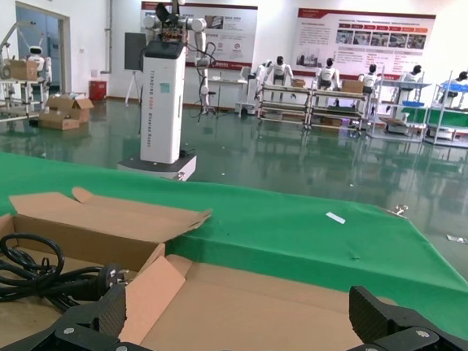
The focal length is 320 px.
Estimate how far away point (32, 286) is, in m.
0.373
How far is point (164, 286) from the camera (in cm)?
38.8
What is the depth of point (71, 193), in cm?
71.5
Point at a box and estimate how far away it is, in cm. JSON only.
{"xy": [350, 85], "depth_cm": 566.6}
